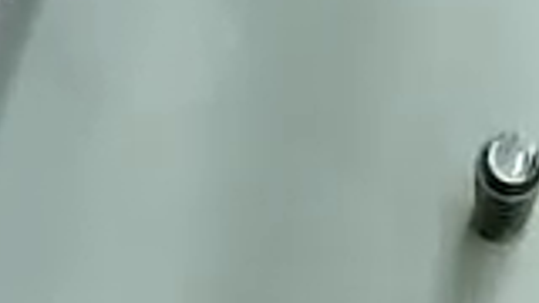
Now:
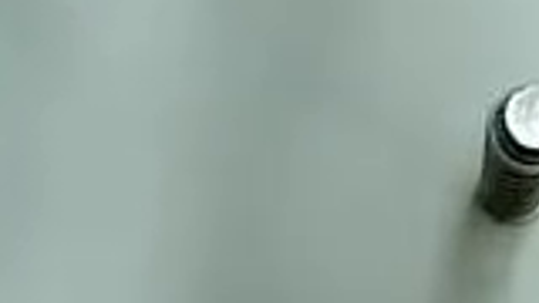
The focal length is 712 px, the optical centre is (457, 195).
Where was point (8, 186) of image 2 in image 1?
[65, 220]
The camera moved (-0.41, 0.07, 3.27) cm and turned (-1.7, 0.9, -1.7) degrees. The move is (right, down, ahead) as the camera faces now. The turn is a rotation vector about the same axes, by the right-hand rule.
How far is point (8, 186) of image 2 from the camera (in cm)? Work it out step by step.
Match in image 1: (65, 220)
Lens distortion: too large to triangulate
Depth by eye: about 17.3 cm
